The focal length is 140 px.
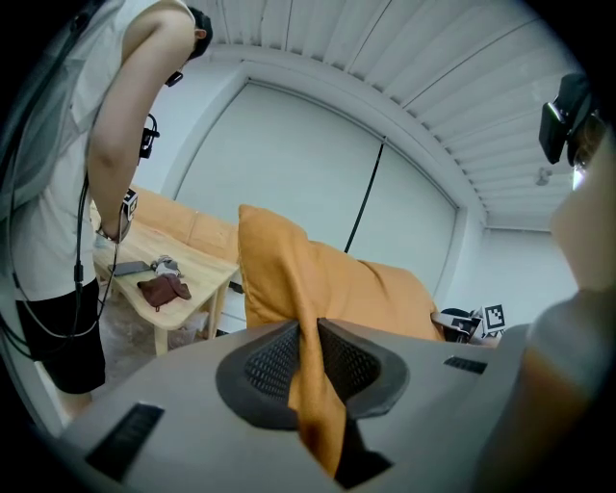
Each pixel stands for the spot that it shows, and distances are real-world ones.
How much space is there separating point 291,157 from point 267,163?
231 mm

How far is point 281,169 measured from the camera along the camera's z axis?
4.047 ft

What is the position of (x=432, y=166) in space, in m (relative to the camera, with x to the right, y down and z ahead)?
(1.604, -1.056, 1.347)

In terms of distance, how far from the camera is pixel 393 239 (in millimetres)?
1508

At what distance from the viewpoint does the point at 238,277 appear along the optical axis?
1262 mm

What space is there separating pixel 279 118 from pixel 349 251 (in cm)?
152.9

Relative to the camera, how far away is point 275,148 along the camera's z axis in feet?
3.933

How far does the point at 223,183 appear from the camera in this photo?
3.804ft

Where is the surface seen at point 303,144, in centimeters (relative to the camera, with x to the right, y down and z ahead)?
(-1.7, -101.4, 123.6)

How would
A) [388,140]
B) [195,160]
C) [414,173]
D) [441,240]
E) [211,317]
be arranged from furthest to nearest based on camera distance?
1. [441,240]
2. [414,173]
3. [388,140]
4. [195,160]
5. [211,317]

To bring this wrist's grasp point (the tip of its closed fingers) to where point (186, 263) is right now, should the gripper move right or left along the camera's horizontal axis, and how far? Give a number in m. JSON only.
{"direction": "left", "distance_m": 0.605}

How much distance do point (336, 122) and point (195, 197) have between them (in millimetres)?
1610

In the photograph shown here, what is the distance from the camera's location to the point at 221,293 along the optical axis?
1001 mm

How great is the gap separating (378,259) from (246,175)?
5.157 ft

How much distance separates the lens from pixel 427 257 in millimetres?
1658

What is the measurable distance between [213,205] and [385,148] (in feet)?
6.370

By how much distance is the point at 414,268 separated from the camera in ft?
5.321

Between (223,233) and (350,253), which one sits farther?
(350,253)

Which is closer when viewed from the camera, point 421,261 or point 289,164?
point 289,164

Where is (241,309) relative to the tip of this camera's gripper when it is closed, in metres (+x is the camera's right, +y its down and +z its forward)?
(-0.532, 0.436, 0.977)

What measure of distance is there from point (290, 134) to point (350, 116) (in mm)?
738

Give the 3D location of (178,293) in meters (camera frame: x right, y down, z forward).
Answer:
(-0.404, 0.139, 0.369)

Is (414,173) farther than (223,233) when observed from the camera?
Yes

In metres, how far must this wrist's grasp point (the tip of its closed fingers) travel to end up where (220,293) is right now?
1.132

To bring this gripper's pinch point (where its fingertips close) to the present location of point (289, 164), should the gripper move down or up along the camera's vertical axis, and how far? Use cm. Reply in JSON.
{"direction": "up", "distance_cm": 84.8}

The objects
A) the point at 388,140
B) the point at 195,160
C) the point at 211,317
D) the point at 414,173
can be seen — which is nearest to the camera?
the point at 211,317

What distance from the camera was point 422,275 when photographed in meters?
1.669
